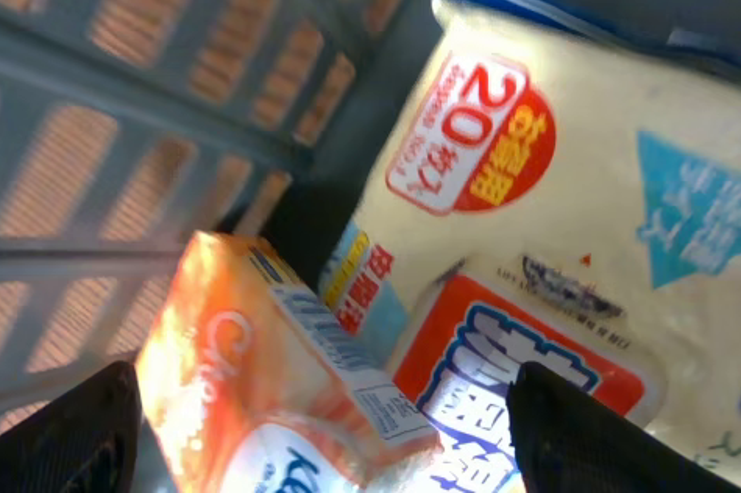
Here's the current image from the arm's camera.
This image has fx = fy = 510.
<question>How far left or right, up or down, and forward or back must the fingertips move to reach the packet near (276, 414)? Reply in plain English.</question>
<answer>Move 0.3 in to the left, 0.3 in down and 0.0 in forward.</answer>
